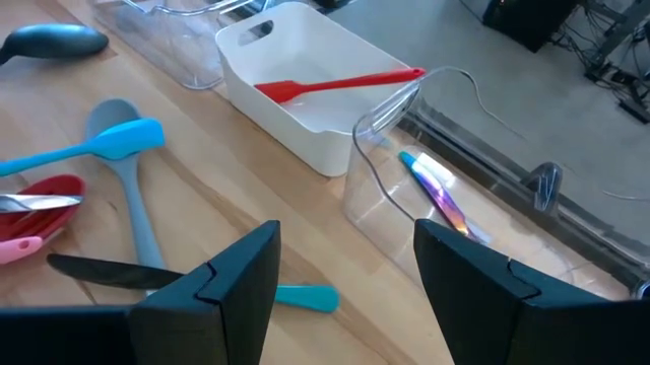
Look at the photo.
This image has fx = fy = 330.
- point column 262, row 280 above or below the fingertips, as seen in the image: Below
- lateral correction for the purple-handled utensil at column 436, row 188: Right
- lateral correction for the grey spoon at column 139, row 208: Left
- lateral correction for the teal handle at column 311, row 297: Left
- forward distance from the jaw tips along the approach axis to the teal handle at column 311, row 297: 13.3 cm
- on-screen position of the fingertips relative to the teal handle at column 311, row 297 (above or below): Above
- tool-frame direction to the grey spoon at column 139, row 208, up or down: Down
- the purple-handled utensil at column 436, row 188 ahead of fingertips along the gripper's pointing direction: 24.8 cm
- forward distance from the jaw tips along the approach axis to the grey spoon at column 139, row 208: 17.1 cm
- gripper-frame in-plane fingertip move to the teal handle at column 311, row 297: 2.1 cm to the left, 13.7 cm down
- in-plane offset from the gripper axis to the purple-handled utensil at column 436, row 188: 11.5 cm to the right, 8.3 cm down
